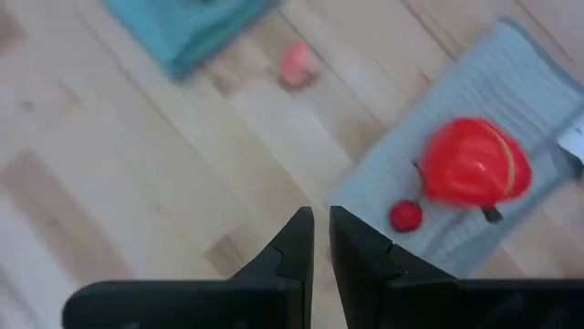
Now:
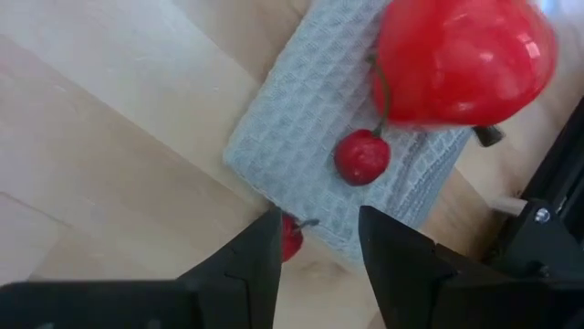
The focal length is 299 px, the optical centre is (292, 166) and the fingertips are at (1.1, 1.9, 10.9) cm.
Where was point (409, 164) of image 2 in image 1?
[445, 230]
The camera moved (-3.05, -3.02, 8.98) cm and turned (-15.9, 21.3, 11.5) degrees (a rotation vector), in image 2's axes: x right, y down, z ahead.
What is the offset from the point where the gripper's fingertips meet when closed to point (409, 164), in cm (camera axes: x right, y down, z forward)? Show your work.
In image 1: (445, 230)
Lens distortion: small
With the camera's turn undone = (445, 230) rotated by (15.9, -21.3, -11.5) degrees = (322, 126)
Parallax in x = 322 − 409 = -87 px
Pixels from centre = 322 − 292 = 30 px
Depth = (focal length × move right − pixels from centre × move ahead) ÷ parallax = (299 × (-3.05) − 30 × 8.98) ÷ (-87) = (-911.95 − 269.4) ÷ (-87) = -1181.35 ÷ (-87) = 13.6 cm
Right of the camera = (x − centre x) × depth ÷ focal length = (409 − 292) × 13.6 ÷ 299 = 5.3 cm
Down from the camera = (y − centre y) × depth ÷ focal length = (164 − 166) × 13.6 ÷ 299 = -0.1 cm
Offset = (right, down, depth) − fingertips = (5.3, -0.1, 13.6) − (1.1, 1.9, 10.9) = (4.2, -2.0, 2.7) cm
Between the fingers? no
